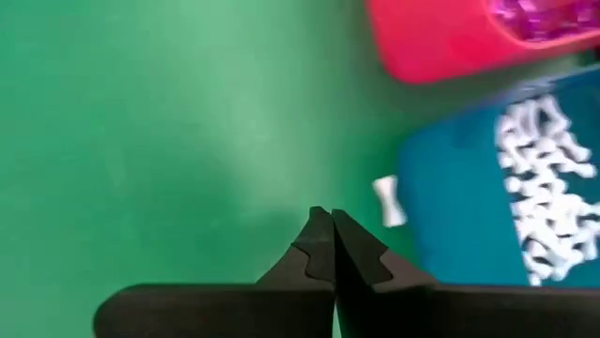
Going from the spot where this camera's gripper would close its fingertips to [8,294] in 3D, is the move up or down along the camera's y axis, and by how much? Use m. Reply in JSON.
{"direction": "down", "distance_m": 0.032}

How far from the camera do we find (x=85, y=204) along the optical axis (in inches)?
5.28

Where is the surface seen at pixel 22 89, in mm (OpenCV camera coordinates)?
(-123, -35, 132)

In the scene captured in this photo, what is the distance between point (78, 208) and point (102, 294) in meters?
0.04

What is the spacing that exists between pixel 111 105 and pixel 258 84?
71 millimetres

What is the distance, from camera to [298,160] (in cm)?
16.5

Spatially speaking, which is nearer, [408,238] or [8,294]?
[8,294]

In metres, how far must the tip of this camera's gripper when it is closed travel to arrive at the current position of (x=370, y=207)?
0.07

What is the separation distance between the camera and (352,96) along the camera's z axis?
0.18 meters

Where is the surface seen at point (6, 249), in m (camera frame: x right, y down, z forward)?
(-0.122, 0.033, 0.124)

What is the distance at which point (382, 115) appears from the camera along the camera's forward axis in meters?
0.18

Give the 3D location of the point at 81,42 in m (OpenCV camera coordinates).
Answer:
(-0.103, -0.059, 0.140)

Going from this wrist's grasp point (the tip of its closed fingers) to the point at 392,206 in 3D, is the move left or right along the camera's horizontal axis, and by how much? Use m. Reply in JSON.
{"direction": "right", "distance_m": 0.038}

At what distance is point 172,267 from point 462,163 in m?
0.14

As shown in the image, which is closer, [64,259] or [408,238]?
[64,259]

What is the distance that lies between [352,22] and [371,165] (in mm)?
87

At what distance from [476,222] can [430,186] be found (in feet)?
0.09

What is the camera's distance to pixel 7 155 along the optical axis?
12.8 centimetres

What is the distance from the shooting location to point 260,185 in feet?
0.52

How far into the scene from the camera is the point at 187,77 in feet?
0.50

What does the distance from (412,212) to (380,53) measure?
0.10 m

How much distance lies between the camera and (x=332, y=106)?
17.4 centimetres

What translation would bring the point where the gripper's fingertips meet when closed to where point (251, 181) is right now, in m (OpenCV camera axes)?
(-0.037, -0.012, 0.047)

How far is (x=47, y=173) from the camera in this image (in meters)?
0.13
